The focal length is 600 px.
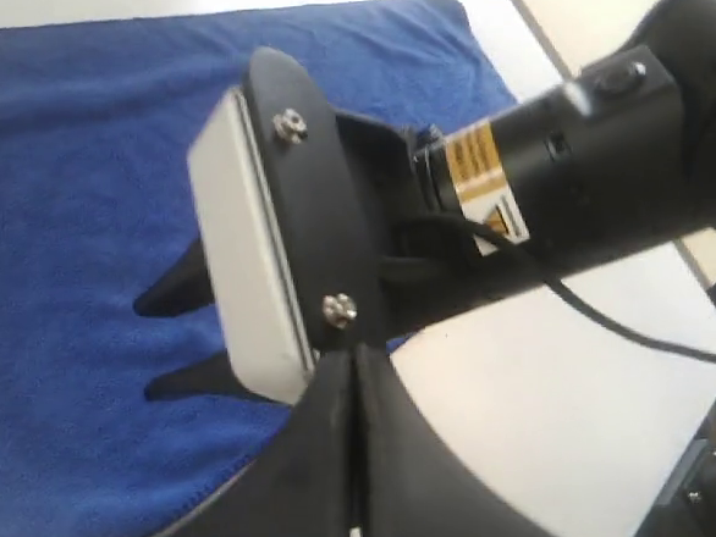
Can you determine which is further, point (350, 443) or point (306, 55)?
point (306, 55)

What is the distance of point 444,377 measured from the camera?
1.378 feet

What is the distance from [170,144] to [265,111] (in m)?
0.247

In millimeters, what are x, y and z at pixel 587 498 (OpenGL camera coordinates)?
(162, -162, -444)

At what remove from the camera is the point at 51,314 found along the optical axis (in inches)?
11.42

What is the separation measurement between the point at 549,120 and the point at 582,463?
0.359m

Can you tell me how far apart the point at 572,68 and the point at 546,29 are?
72 millimetres

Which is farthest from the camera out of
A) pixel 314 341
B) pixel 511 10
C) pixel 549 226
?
pixel 511 10

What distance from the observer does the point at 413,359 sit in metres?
0.412

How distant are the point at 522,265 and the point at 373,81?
0.380 m

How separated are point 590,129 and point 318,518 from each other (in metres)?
0.134

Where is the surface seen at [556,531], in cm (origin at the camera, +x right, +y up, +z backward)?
(13.0, -17.3, -41.4)

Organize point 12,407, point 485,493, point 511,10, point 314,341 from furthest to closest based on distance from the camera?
point 511,10
point 12,407
point 314,341
point 485,493

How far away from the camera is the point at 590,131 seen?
0.163m

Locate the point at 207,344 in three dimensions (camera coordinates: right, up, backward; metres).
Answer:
(-0.082, -0.041, -0.327)

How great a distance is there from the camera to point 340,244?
15.1cm

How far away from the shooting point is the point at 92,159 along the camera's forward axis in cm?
33.6

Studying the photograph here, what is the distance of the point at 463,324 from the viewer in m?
0.456

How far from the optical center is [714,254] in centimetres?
75.1

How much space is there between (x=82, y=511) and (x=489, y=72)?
0.562m

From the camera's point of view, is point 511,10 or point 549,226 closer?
point 549,226

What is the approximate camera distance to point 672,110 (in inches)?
6.08

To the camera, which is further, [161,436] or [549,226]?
[161,436]
